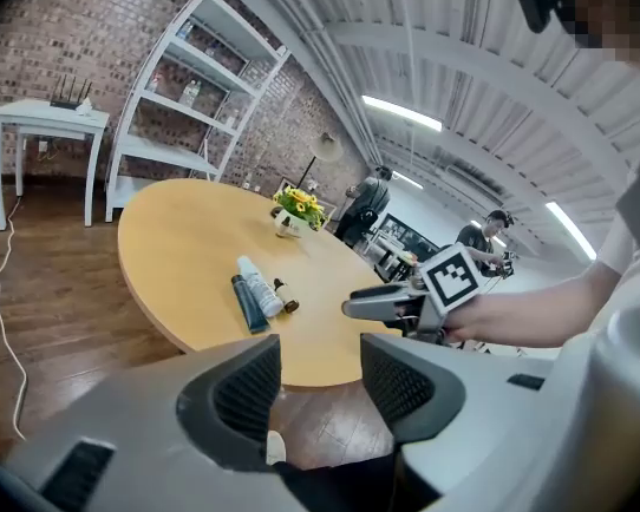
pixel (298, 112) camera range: 236.9 cm
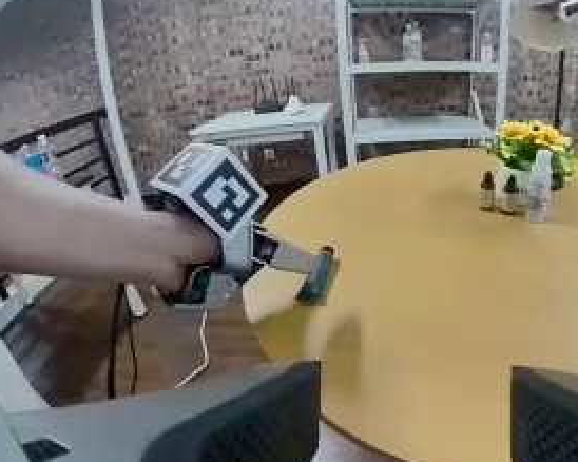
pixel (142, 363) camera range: 152.2 cm
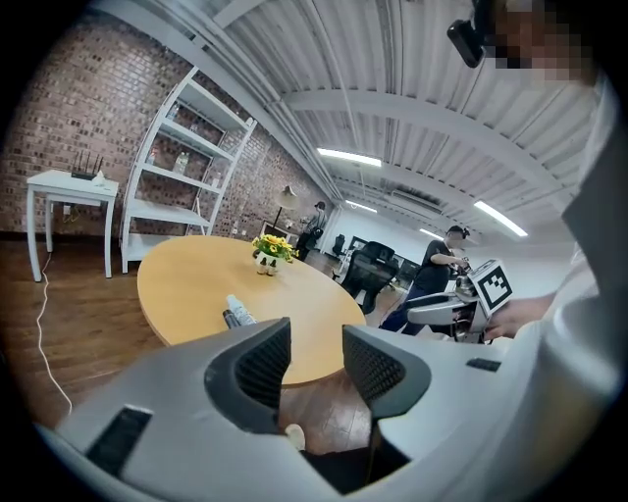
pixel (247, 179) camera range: 246.4 cm
